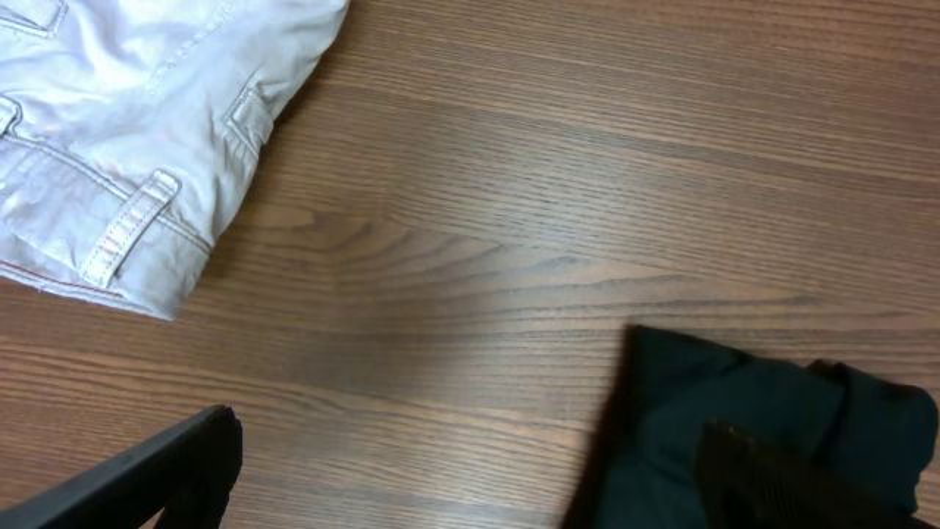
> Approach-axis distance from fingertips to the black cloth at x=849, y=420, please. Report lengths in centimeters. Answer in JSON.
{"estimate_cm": 16.2}
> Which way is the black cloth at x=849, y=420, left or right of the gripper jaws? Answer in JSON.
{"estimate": "right"}
